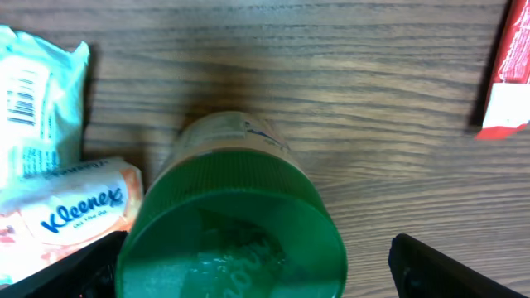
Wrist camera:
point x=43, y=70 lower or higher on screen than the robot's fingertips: higher
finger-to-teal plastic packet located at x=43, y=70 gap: 11.3 cm
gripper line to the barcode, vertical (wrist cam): 4.7 cm up
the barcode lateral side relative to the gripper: left
